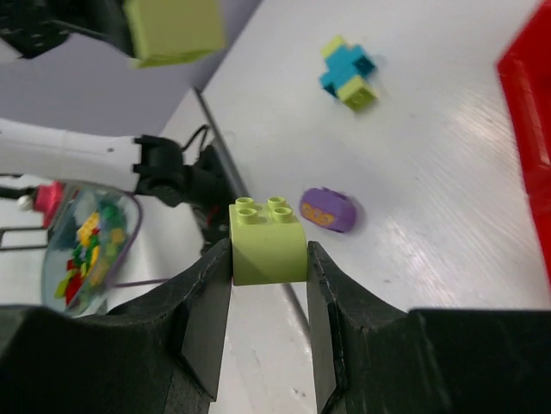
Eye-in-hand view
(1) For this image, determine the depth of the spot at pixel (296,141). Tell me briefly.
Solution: Approximately 48.3 cm.
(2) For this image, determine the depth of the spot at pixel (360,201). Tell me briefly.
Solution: Approximately 38.6 cm.
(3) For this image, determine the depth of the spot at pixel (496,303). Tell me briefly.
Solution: Approximately 27.1 cm.
